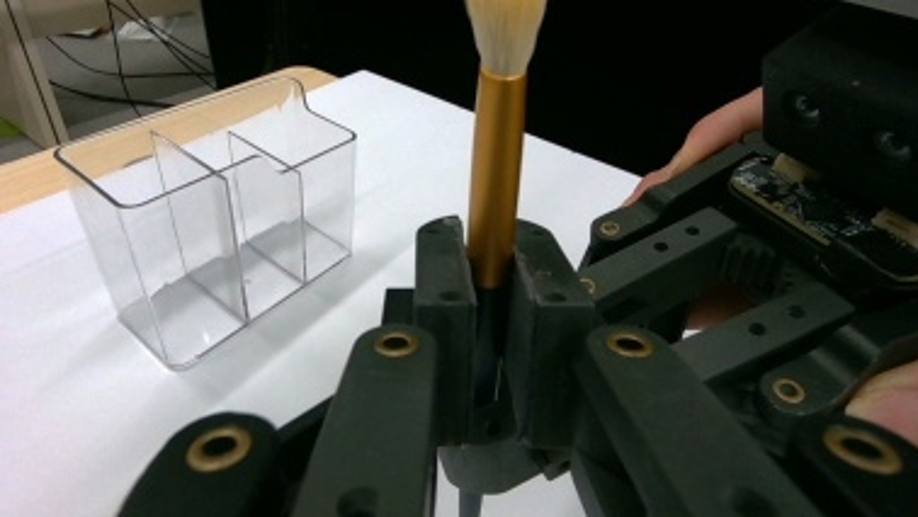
Question: the organizer how wide
Answer: 0.132 metres

